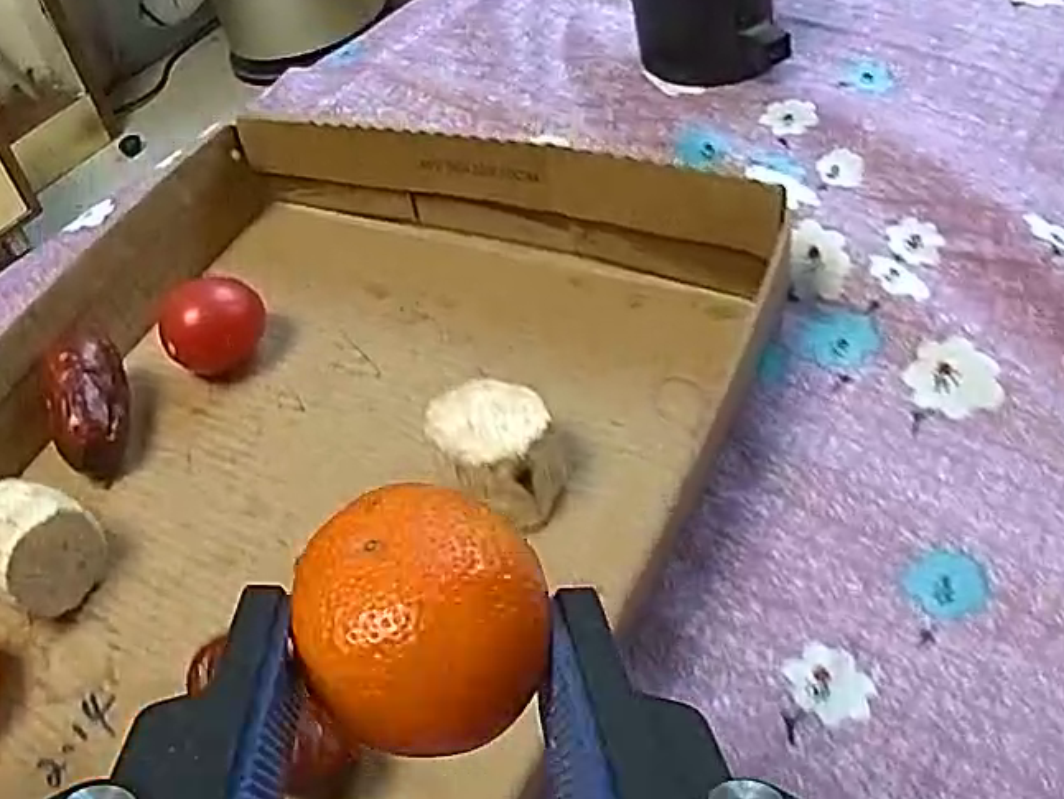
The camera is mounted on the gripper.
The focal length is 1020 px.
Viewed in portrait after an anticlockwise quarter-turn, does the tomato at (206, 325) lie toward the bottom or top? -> Bottom.
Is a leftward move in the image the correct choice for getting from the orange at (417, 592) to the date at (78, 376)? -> Yes.
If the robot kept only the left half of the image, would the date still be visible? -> Yes.
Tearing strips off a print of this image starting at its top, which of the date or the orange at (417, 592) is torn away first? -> The date.
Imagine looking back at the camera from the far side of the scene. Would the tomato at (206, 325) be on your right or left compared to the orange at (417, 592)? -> Right.
